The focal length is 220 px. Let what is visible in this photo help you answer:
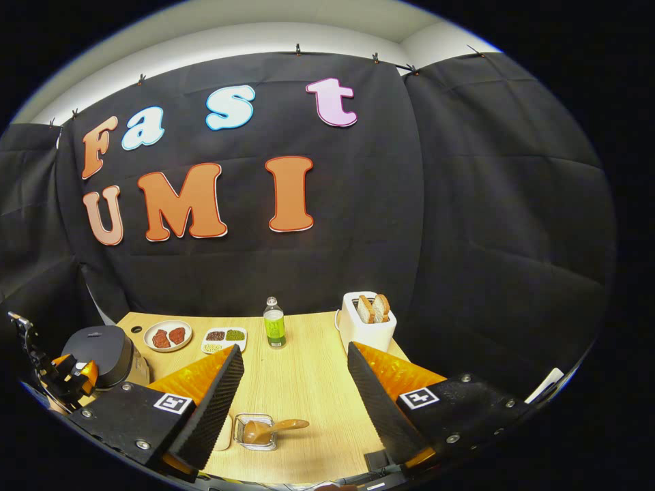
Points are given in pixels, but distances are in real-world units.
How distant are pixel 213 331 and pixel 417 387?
2.605ft

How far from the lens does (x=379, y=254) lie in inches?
34.29

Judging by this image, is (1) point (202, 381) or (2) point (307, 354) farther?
(2) point (307, 354)

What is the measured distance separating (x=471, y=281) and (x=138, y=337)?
4.298 ft

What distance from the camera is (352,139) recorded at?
72.8 centimetres

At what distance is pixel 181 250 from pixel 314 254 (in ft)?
1.74

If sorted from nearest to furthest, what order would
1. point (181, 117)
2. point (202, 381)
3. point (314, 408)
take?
point (202, 381) < point (314, 408) < point (181, 117)

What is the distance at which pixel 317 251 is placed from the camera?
2.676 ft

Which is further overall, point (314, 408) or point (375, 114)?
point (375, 114)

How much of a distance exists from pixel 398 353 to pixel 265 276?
1.877 feet

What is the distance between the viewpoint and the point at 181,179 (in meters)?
0.64

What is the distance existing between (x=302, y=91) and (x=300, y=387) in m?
1.10

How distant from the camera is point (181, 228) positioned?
0.69 meters

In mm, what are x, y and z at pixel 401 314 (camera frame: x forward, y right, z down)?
(995, 380, 378)

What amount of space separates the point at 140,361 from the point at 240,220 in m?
0.63

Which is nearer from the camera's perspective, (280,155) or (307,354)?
(307,354)

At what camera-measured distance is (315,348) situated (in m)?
0.61

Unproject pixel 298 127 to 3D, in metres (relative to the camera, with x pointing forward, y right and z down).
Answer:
(0.675, -0.085, -0.486)

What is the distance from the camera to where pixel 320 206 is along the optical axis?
77.1 centimetres

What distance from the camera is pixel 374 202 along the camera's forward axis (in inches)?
31.88

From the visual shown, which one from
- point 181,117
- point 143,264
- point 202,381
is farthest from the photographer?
point 143,264

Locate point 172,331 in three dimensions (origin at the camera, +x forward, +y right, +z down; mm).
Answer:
(625, -585, 384)

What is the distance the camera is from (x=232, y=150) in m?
0.65
